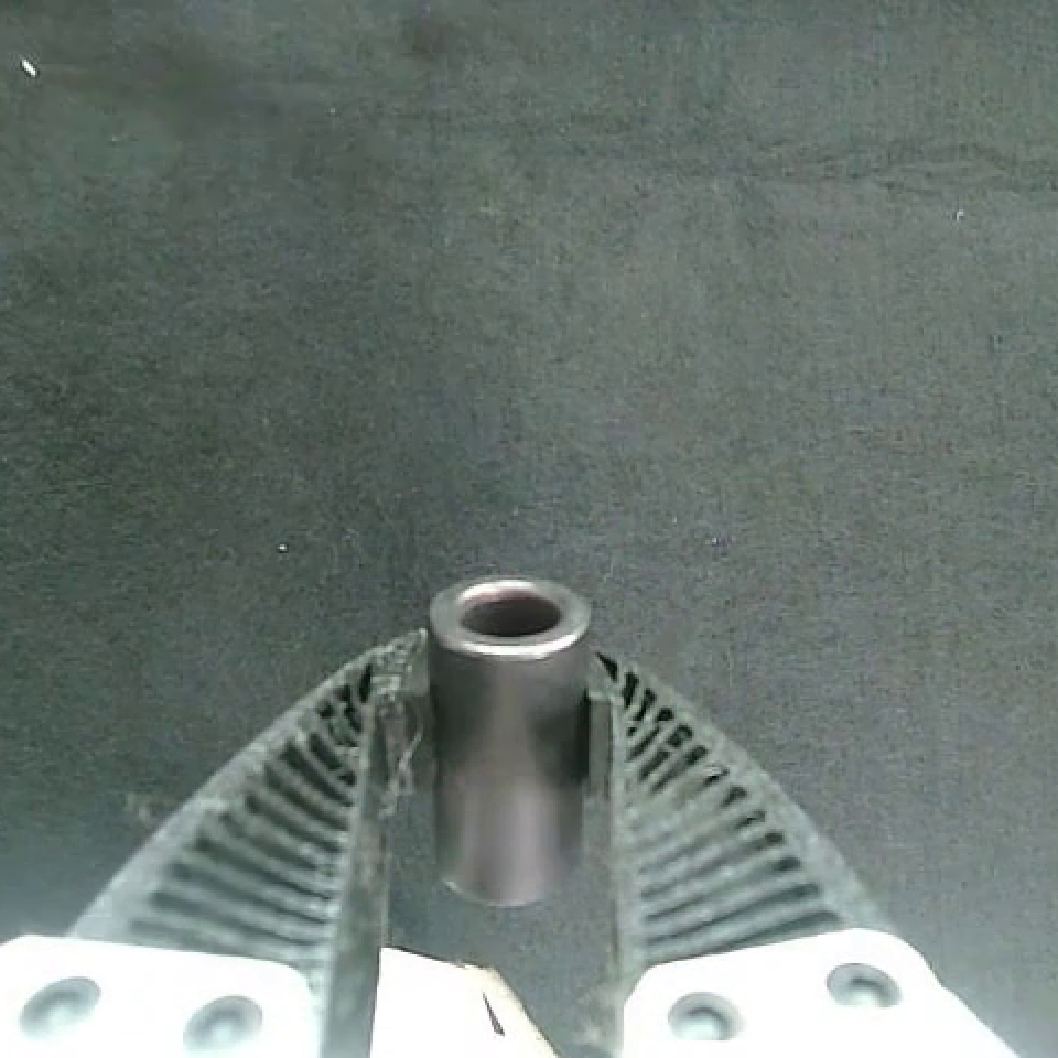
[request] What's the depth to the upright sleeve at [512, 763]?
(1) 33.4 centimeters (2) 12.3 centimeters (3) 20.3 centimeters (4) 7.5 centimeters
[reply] (2) 12.3 centimeters
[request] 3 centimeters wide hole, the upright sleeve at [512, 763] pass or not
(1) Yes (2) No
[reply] (1) Yes
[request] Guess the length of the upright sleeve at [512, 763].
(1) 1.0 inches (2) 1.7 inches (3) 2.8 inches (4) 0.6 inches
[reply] (2) 1.7 inches
